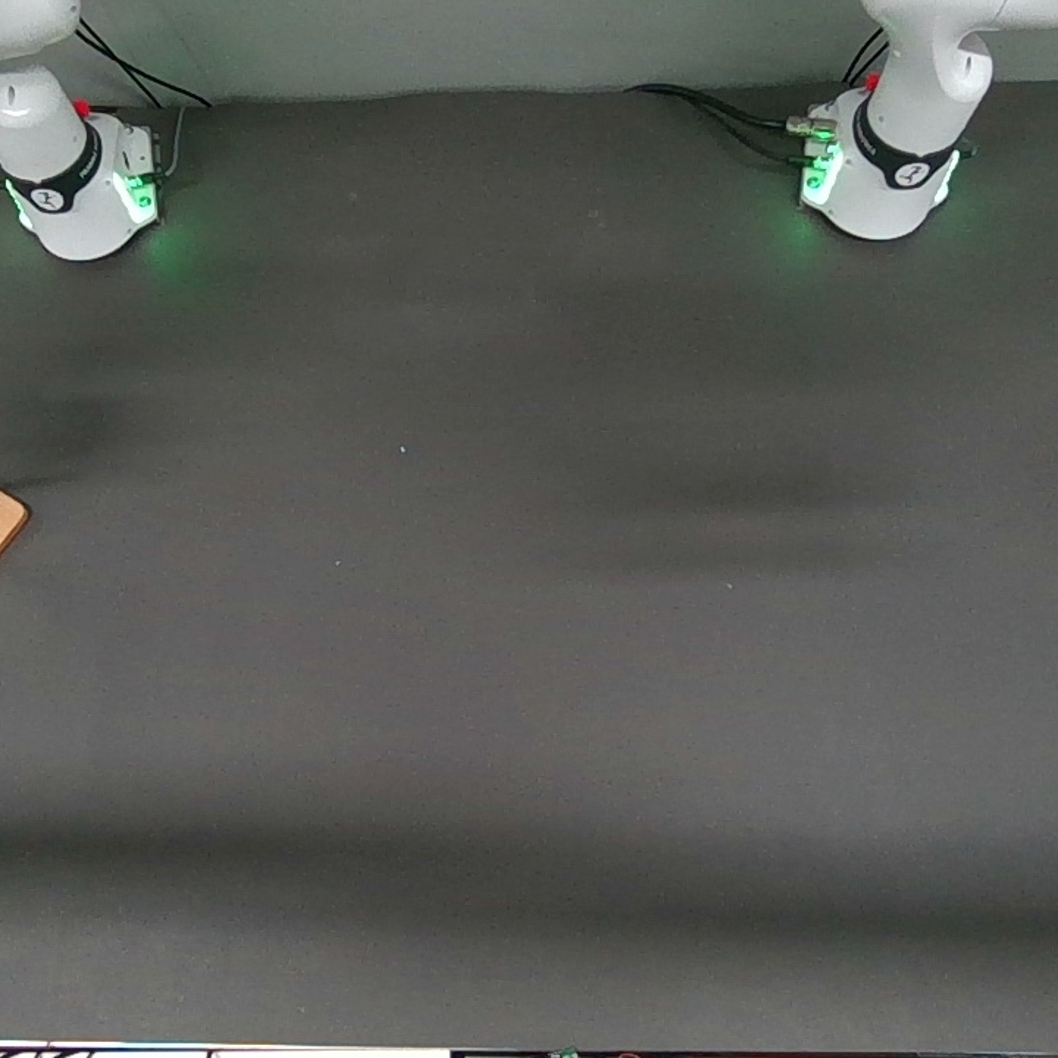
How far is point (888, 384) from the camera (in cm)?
115.2
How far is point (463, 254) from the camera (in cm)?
123.3
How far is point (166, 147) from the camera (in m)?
1.314
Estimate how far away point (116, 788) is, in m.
1.023
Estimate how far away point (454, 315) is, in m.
1.207
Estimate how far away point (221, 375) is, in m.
1.196
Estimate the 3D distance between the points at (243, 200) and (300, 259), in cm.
13.0
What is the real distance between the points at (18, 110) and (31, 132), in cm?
2.9
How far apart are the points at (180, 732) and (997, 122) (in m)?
1.297
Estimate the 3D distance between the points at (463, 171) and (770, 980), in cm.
102.3
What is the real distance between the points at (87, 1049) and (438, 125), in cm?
117.5
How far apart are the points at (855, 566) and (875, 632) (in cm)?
7.7
